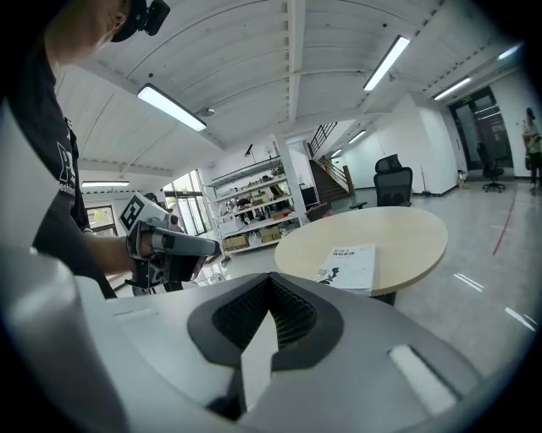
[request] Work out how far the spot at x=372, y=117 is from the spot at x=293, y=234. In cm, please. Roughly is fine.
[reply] Roughly 501 cm in a straight line.
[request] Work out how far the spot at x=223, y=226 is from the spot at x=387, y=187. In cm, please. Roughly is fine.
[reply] Roughly 296 cm in a straight line.
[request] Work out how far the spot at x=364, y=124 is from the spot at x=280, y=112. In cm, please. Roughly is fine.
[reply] Roughly 359 cm in a straight line.
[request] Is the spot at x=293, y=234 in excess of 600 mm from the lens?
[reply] yes
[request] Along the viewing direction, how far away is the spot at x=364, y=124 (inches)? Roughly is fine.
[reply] 141 in from the camera.
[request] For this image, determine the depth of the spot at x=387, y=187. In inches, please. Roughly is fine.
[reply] I'd say 45 in.
